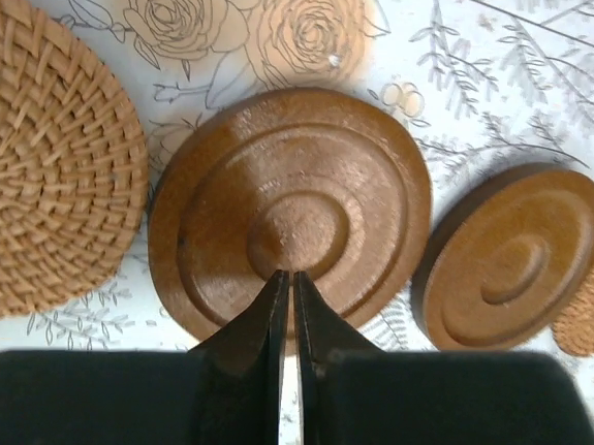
Operator: How far back from the lens is the surface at [435, 314]?
Robot: 19.0 centimetres
Operator: Please identify which of the surface at [113, 34] and the surface at [211, 228] is nearest the camera.
Robot: The surface at [113, 34]
Operator: In this picture, how far from the camera is the surface at [282, 24]?
Robot: 12.4 centimetres
